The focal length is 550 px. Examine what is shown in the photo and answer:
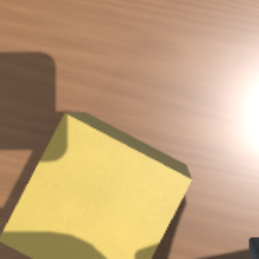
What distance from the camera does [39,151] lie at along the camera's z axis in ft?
0.794

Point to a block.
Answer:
(97, 206)

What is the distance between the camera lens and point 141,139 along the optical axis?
0.239 metres

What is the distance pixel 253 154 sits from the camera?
236 mm

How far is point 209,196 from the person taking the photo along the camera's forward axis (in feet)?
0.780
